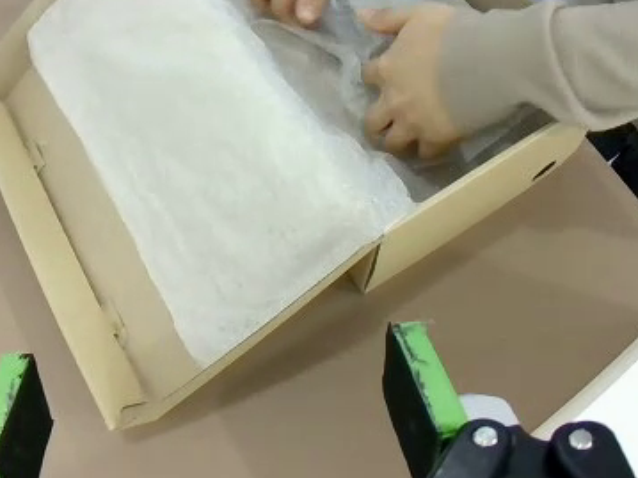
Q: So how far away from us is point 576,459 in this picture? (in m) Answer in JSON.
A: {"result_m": 0.099}
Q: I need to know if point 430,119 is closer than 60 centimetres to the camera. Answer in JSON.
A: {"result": true}
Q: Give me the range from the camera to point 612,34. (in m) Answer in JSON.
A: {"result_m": 0.351}
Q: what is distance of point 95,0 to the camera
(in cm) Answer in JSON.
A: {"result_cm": 47.1}
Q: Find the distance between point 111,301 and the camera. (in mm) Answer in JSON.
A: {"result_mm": 471}
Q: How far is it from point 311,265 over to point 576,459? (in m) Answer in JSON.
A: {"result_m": 0.295}
